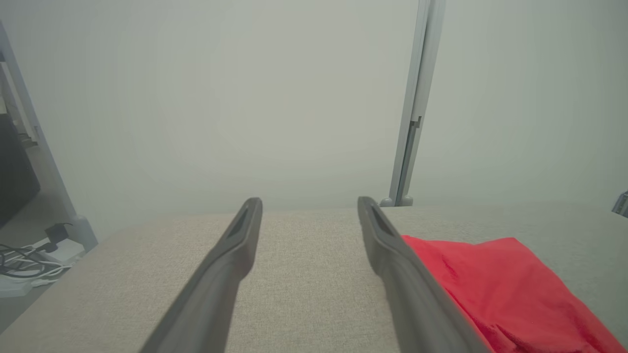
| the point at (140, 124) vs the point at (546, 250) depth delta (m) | 0.254 |
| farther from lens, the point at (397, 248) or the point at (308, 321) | point at (308, 321) |
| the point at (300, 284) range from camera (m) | 0.299 |
